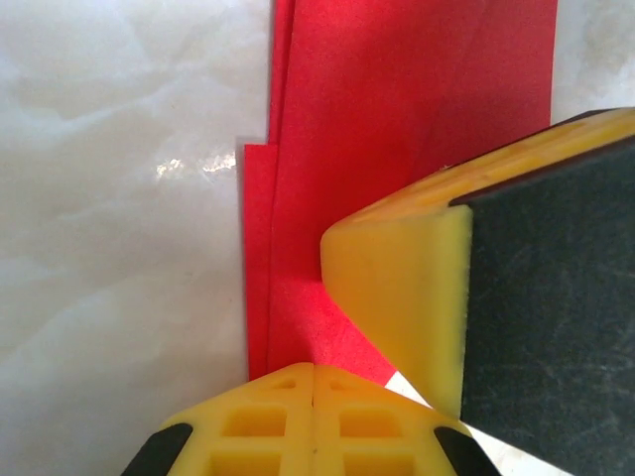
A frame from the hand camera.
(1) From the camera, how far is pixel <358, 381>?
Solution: 81 mm
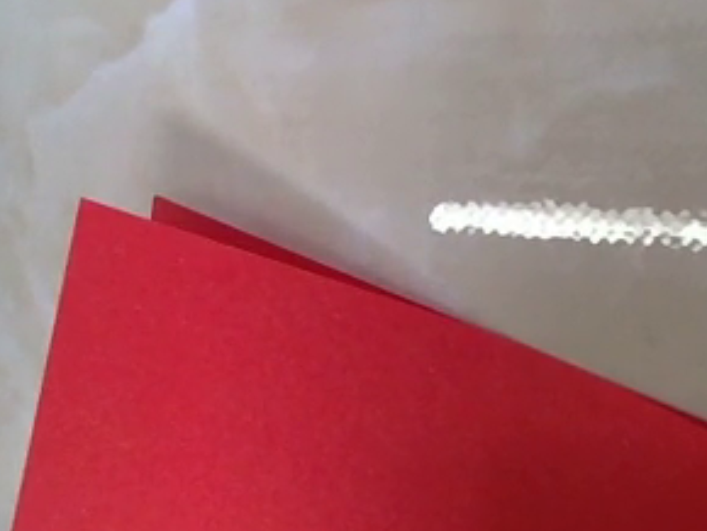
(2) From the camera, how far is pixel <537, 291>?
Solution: 94 mm
